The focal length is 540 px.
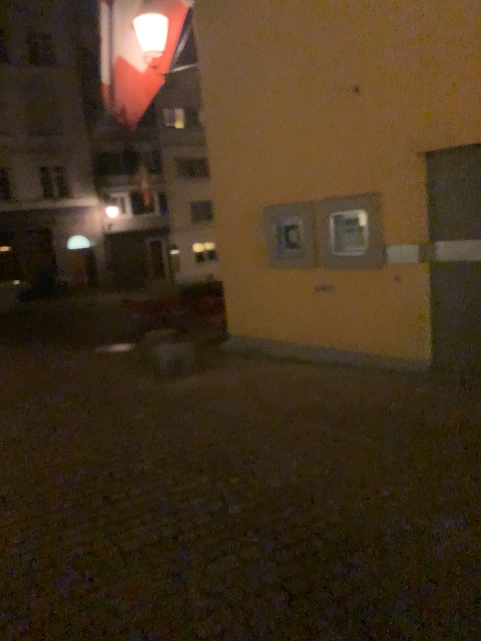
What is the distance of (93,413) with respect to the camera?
500 cm

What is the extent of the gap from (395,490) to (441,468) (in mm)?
404

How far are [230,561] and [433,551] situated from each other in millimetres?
930

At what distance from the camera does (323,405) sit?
15.3ft

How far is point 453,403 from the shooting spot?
429 cm

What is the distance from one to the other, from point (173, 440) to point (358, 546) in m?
1.90

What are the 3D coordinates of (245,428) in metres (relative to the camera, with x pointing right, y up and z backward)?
(0.05, -0.91, -4.29)

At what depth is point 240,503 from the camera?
3059 mm

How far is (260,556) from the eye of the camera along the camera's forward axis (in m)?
2.54

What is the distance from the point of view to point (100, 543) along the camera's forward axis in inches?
109

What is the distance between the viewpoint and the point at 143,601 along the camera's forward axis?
229cm

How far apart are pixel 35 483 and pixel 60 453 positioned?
50 centimetres

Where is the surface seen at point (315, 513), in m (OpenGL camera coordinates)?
(0.41, -1.07, -2.89)

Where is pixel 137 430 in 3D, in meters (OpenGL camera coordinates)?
(-0.83, -0.96, -4.42)

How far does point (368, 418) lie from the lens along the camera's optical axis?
4.27 meters

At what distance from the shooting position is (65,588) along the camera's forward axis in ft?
7.94
